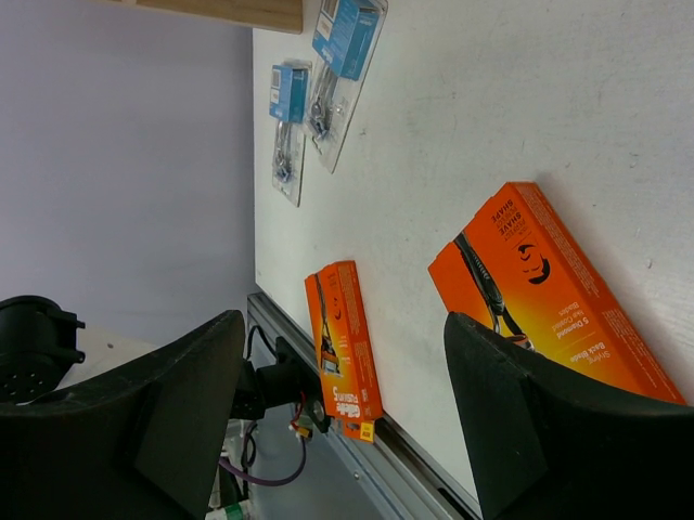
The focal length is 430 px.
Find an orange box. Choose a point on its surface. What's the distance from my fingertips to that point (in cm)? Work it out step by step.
Where the fingertips would meet: pixel (336, 312), depth ≈ 14.9 cm
Orange box: pixel (338, 319), depth ≈ 48.1 cm
Ahead = object depth − fingertip depth = 48.1 − 14.9 = 33.2 cm
Right of the fingertips ≈ -0.4 cm
Down from the fingertips ≈ 4.9 cm
Distance = √(ahead² + right² + down²) = √(33.2² + (-0.4)² + 4.9²) = 33.6 cm
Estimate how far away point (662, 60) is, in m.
0.203
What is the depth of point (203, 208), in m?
0.818
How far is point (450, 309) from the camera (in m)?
0.313
